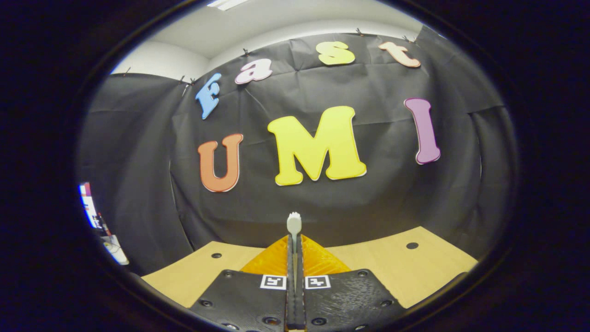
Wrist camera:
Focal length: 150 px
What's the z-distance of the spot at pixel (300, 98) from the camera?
0.590 m
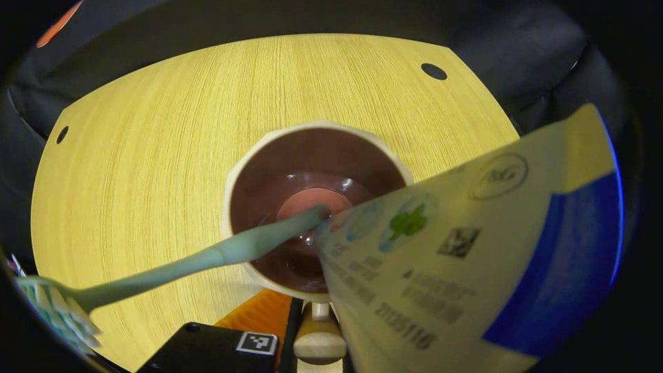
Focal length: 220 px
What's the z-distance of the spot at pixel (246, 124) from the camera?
0.230 m
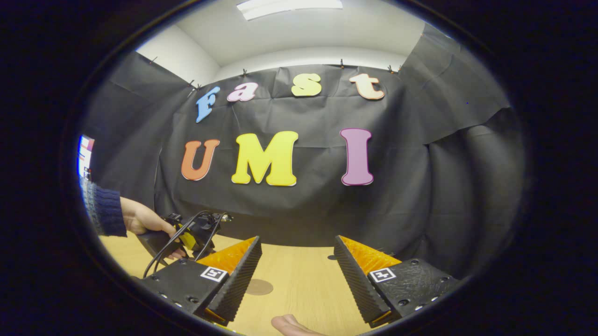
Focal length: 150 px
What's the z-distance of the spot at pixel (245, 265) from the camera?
0.088 m
